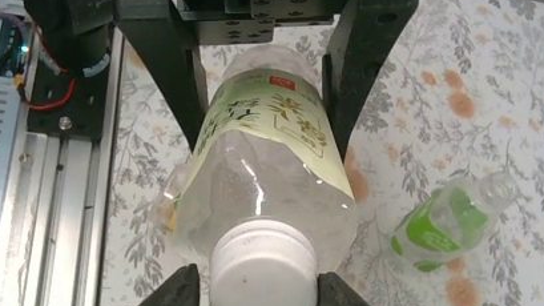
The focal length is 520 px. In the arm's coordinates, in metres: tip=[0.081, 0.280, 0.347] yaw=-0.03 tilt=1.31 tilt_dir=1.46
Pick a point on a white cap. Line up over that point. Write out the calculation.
White cap: at (261, 285)
Where the gripper would land: (257, 282)
Offset right in the image ≈ 0.000 m
Offset up in the image ≈ -0.003 m
Image right, in the arm's axes = (cos(yaw), sin(yaw)) = (cos(-0.03), sin(-0.03)) = (1.000, -0.030)
Image up, in the arm's axes = (-sin(yaw), cos(yaw)) = (0.030, 1.000)
Move = offset right × image right + offset up × image up = 0.000 × (1.000, -0.030) + (-0.003) × (0.030, 1.000) = (0.000, -0.003) m
Goal = tip + move = (0.081, 0.280) + (0.000, -0.003) = (0.081, 0.277) m
Length of the move = √(0.000² + (-0.003)²) = 0.003 m
Lined up before moving (within 0.02 m)? 0.003 < 0.02, so yes
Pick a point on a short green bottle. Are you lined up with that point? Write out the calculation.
Short green bottle: at (440, 224)
Where the gripper would land: (257, 282)
Offset right in the image ≈ 0.240 m
Offset up in the image ≈ 0.147 m
Image right, in the arm's axes = (cos(yaw), sin(yaw)) = (cos(-0.03), sin(-0.03)) = (1.000, -0.030)
Image up, in the arm's axes = (-sin(yaw), cos(yaw)) = (0.030, 1.000)
Move = offset right × image right + offset up × image up = 0.240 × (1.000, -0.030) + 0.147 × (0.030, 1.000) = (0.244, 0.140) m
Goal = tip + move = (0.081, 0.280) + (0.244, 0.140) = (0.325, 0.420) m
Length of the move = √(0.244² + 0.140²) = 0.281 m
Lined up (within 0.02 m)? 0.281 ≥ 0.02, so no
